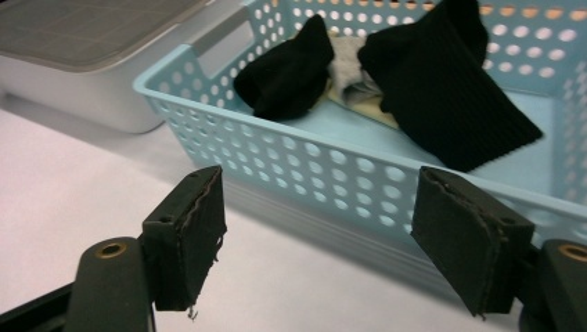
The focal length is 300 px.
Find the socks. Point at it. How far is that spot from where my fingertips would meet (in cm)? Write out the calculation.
Where the fingertips would meet: pixel (316, 183), depth ≈ 11.2 cm
Socks: pixel (288, 74), depth ≈ 26.6 cm
Ahead = object depth - fingertip depth = 26.6 - 11.2 = 15.4 cm
Right of the fingertips ≈ -1.2 cm
Down from the fingertips ≈ -8.8 cm
Total distance = √(ahead² + right² + down²) = √(15.4² + (-1.2)² + (-8.8)²) = 17.8 cm
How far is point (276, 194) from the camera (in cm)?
23.3
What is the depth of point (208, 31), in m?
0.26
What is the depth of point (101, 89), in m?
0.26
